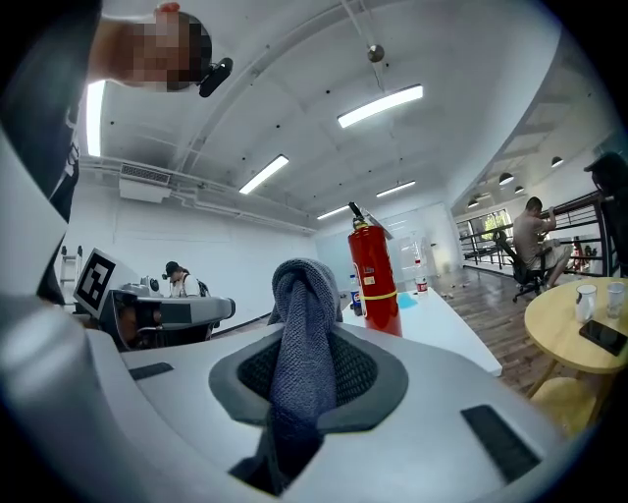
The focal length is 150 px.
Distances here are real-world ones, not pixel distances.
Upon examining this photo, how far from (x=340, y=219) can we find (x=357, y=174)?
82.34 inches

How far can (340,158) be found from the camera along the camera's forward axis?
3574 millimetres

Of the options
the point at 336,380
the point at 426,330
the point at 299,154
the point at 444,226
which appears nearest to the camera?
the point at 336,380

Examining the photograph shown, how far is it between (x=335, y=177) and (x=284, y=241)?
9.024 feet

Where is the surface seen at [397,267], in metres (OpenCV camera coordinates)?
(3.031, 0.673, 4.756)

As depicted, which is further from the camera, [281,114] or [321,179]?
[321,179]

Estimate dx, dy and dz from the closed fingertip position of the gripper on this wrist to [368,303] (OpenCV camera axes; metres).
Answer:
(0.196, 0.128, 0.352)

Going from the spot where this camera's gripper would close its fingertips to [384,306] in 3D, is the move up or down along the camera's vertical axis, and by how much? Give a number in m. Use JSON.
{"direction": "down", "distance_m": 0.133}

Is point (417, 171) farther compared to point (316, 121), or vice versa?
point (417, 171)

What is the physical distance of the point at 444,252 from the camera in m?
3.93

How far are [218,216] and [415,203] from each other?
6216 millimetres

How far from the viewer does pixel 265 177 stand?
2.49m

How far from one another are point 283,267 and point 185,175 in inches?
129.60

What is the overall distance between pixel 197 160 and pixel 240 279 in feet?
9.75

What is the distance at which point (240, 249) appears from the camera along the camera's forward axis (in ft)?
12.38

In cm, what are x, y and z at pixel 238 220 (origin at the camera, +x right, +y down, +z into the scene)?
(-203.8, -78.6, 388.9)

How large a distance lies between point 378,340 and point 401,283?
219.53 inches

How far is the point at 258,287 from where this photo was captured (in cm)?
394.4

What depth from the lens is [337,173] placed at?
4.22 meters

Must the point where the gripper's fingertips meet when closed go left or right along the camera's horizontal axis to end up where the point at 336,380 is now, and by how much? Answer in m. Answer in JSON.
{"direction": "right", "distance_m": 0.022}

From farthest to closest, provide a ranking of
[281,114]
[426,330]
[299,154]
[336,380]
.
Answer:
[299,154] > [281,114] > [426,330] > [336,380]

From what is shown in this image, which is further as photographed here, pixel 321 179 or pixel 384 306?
pixel 321 179

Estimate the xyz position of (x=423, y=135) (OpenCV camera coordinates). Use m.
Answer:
(2.813, -2.853, 2.648)

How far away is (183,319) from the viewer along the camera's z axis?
11.3 cm

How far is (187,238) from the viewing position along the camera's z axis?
2.70 meters

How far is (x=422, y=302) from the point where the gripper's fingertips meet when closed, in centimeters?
89.7

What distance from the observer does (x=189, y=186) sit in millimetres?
2431
